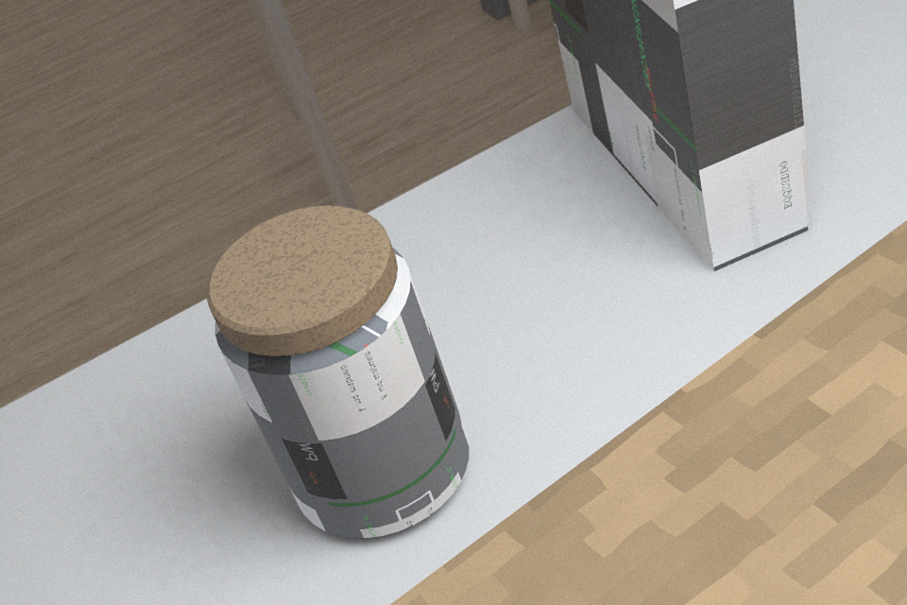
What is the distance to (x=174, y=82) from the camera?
2.27 m

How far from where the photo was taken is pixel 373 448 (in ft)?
1.75

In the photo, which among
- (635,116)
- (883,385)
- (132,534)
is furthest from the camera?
(635,116)

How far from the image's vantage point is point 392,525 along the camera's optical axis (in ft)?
1.85

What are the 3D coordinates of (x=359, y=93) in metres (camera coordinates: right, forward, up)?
(-0.149, 2.100, 0.331)

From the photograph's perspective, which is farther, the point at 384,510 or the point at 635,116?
the point at 635,116

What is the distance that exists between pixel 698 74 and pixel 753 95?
0.03 meters

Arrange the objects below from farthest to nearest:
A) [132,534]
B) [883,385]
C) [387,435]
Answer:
1. [132,534]
2. [883,385]
3. [387,435]

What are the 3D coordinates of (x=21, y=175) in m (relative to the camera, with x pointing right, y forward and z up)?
(-0.706, 2.167, 0.208)

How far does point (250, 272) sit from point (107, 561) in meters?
0.17

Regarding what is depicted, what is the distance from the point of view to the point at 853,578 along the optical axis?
1.648 feet

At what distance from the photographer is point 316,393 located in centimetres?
50.9

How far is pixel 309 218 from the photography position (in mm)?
539

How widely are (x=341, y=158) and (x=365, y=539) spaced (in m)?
1.44

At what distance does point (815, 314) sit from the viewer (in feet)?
2.00

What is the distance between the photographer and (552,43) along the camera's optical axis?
206.8 centimetres

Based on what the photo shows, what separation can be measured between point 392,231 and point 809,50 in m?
0.26

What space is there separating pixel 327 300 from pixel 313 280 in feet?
0.05

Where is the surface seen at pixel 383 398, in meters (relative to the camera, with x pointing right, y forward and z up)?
(-0.028, 0.521, -0.038)

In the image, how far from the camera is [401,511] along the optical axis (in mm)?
559

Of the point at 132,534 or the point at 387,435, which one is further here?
the point at 132,534

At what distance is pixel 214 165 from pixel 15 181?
0.36 meters
